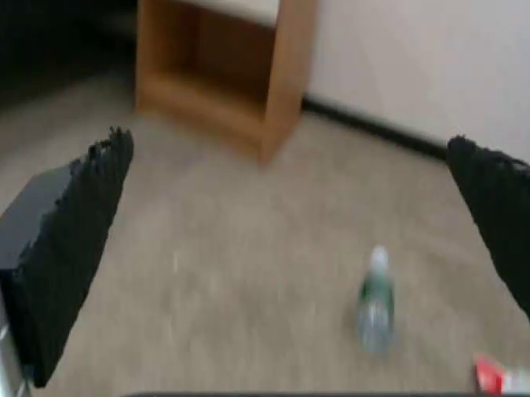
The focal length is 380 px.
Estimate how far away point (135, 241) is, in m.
0.688
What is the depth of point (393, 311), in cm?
61.5
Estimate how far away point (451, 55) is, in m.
1.103
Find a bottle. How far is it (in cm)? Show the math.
Location: (375, 302)
Edges: (358, 297), (394, 299)
Apparent span = sqrt((394 - 358)**2 + (299 - 297)**2) = 36 px
Real span ~ 5.6 cm
Distance = focal length * real span / apparent span = 380 * 5.6 / 36 = 59.1 cm
